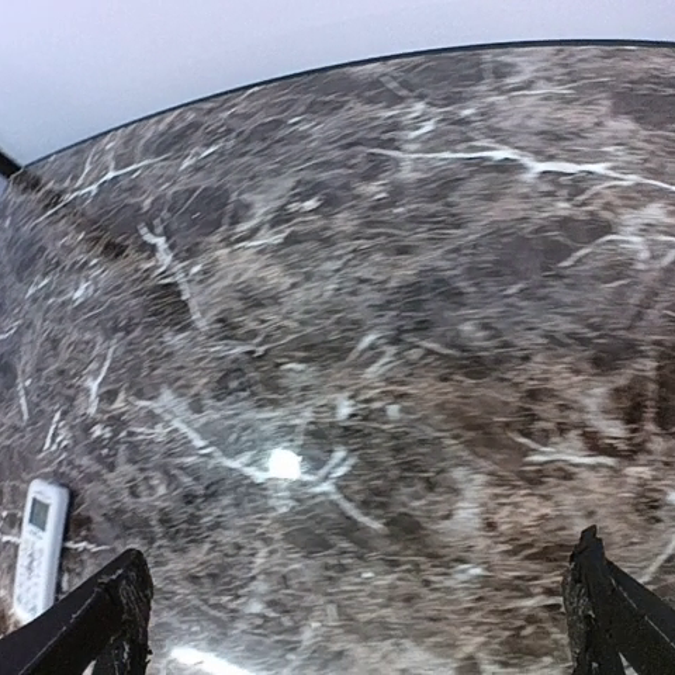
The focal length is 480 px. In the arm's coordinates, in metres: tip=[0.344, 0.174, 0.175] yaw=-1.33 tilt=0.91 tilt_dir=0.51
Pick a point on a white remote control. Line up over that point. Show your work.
White remote control: at (48, 498)
Where the gripper would land: (459, 553)
Offset right in the picture ~ -0.328 m
Offset up in the picture ~ 0.023 m
Picture right, in the arm's axes = (cos(yaw), sin(yaw)) = (cos(-1.33), sin(-1.33)) = (0.238, -0.971)
Picture up, in the arm's axes = (-sin(yaw), cos(yaw)) = (0.971, 0.238)
Move = offset right * picture right + offset up * picture up = -0.328 * (0.238, -0.971) + 0.023 * (0.971, 0.238) = (-0.056, 0.324) m
New position = tip + move = (0.344, 0.174) + (-0.056, 0.324) = (0.288, 0.498) m
Distance to move = sqrt((-0.056)**2 + 0.324**2) = 0.329 m
Lined up to begin with (within 0.02 m)? 0.329 >= 0.02, so no
